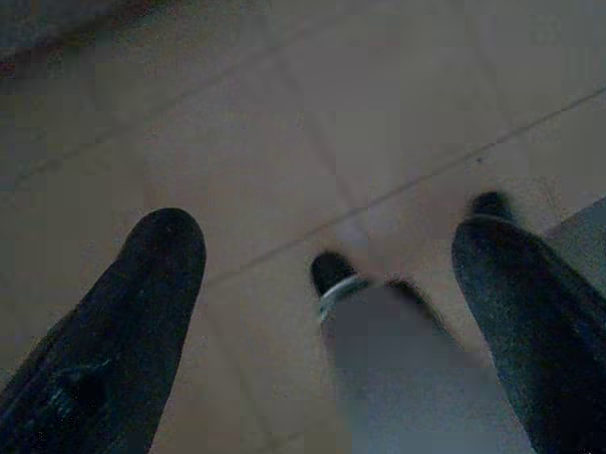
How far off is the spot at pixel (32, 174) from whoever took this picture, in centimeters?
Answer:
Roughly 70.0 centimeters.
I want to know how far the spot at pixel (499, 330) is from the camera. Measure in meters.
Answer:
Roughly 0.083 meters.
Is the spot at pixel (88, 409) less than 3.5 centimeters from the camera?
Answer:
Nope.
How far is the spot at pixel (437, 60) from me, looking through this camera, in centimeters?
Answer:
Roughly 62.7 centimeters.
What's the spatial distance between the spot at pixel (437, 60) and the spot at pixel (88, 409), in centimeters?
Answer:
Roughly 68.1 centimeters.
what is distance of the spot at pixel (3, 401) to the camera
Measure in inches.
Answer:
Roughly 2.1 inches.
